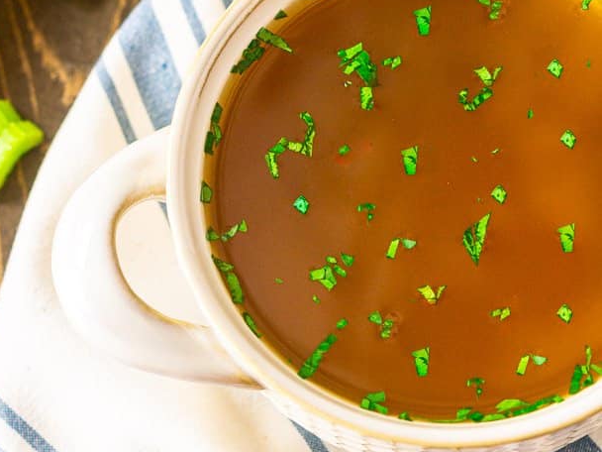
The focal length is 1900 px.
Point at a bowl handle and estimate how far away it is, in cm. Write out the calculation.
Location: (108, 281)
Opposite edges: (91, 176), (165, 376)
Size in the image = √((165 − 91)² + (376 − 176)²) = 213 px
Physical size ≈ 5.3 cm
Depth = focal length × physical size ÷ size in the image = 1900 × 5.3 ÷ 213 = 47.3 cm
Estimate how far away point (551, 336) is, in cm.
46.7
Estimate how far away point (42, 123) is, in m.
0.571
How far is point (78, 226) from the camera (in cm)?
47.4
